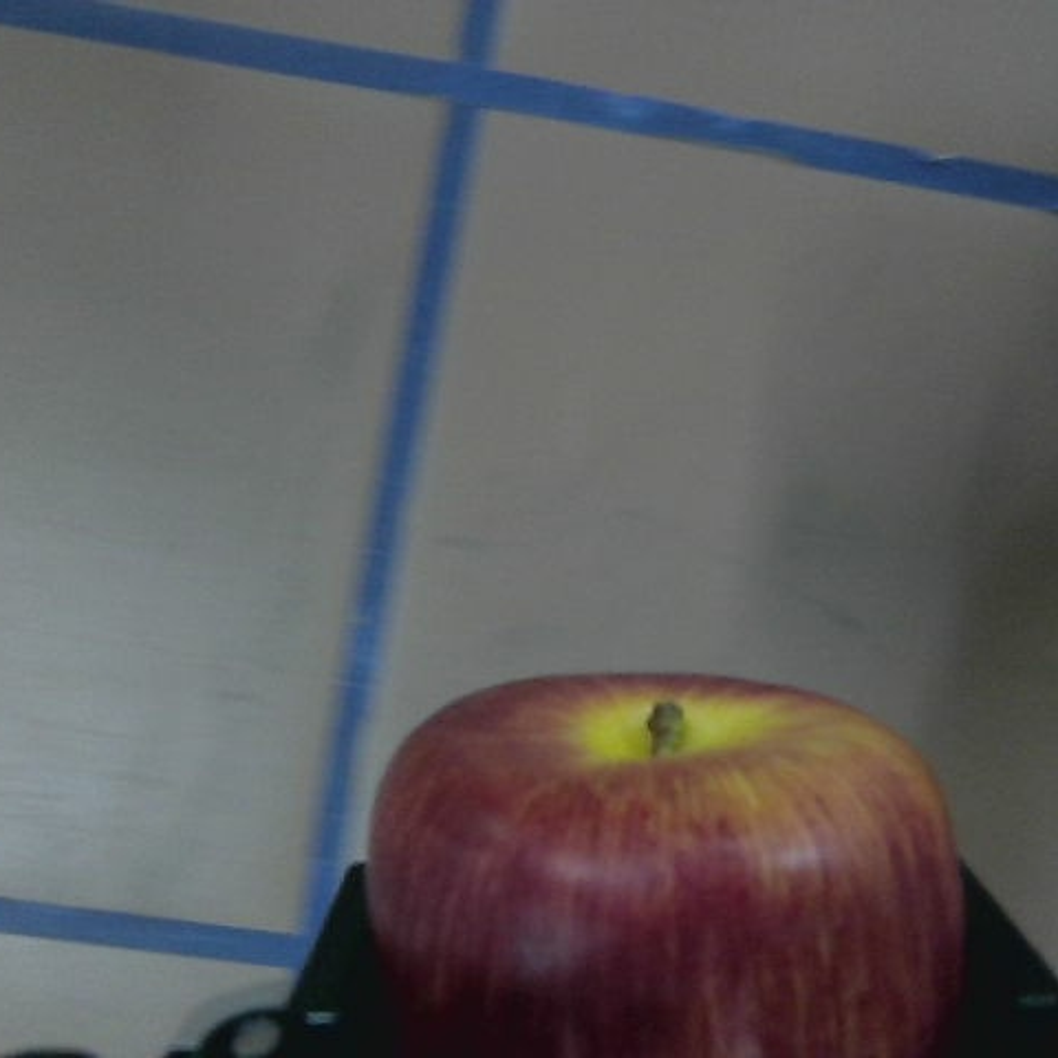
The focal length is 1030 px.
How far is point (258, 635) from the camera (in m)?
0.279
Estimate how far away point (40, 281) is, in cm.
26.7
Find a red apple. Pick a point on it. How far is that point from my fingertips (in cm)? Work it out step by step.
Where the fingertips would meet: pixel (648, 898), depth ≈ 16.0 cm
Red apple: pixel (724, 880), depth ≈ 9.8 cm
Ahead = object depth − fingertip depth = 9.8 − 16.0 = -6.2 cm
Right of the fingertips ≈ 0.3 cm
Down from the fingertips ≈ -2.4 cm
Straight-line distance = √(ahead² + right² + down²) = √((-6.2)² + 0.3² + (-2.4)²) = 6.7 cm
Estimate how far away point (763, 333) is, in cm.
28.1
